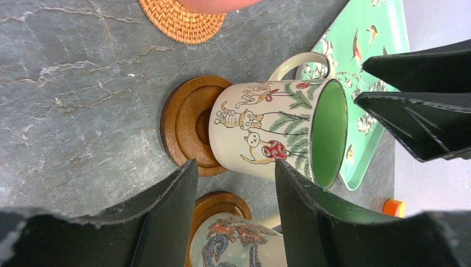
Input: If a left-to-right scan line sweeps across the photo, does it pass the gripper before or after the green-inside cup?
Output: before
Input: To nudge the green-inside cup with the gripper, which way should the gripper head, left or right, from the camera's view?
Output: right
